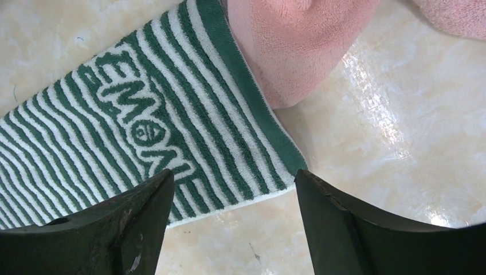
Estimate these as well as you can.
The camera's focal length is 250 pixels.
With the gripper as reference, the green terry seen at (157, 108) sits to the left.
The straight-line distance between the gripper tips and the bright pink soft cloth seen at (456, 16) is 16.4 cm.
The green terry seen at (157, 108) sits 22.5 cm from the camera.
